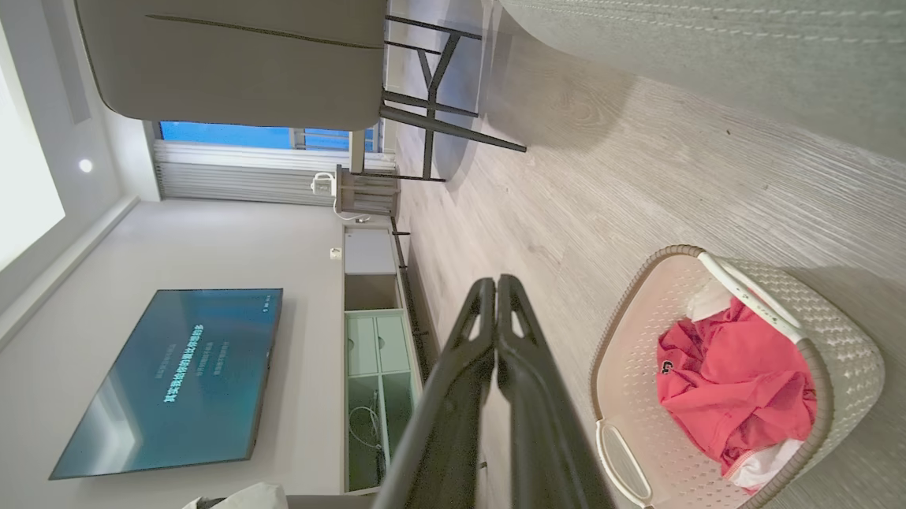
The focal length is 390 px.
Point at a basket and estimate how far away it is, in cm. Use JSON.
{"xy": [657, 466], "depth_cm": 46.8}
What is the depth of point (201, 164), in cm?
315.7
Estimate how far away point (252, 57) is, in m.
0.762
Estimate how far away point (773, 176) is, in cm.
45.1
